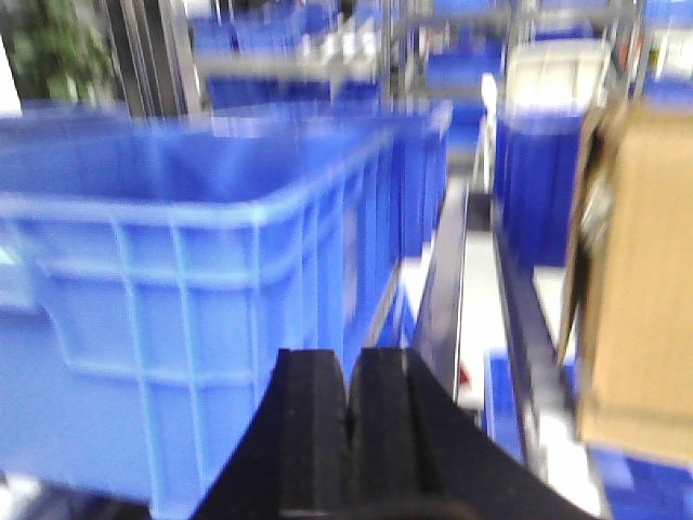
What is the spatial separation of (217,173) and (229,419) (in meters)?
0.445

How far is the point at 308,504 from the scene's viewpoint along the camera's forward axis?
7.1cm

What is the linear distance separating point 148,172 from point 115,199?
63 millimetres

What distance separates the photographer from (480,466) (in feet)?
0.251

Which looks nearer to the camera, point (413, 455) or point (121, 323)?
point (413, 455)

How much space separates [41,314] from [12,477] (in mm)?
121

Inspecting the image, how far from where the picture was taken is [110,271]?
23.2 cm

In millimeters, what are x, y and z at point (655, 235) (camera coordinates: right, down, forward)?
(164, -4, 286)

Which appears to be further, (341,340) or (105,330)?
(341,340)

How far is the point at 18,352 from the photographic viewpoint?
0.864 ft

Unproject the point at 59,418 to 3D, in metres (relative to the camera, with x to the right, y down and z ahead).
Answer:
(-0.146, 0.090, 0.276)

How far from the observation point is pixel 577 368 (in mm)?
348

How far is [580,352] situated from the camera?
342mm

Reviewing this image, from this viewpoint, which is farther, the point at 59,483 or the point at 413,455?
the point at 59,483

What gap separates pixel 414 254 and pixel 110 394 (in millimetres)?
443

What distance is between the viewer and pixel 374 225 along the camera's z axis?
19.18 inches

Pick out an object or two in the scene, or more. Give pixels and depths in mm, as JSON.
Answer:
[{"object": "brown cardboard box", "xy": [639, 282], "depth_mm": 294}, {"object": "big blue bin", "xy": [185, 293], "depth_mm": 229}]

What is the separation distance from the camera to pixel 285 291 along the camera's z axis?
0.256 meters
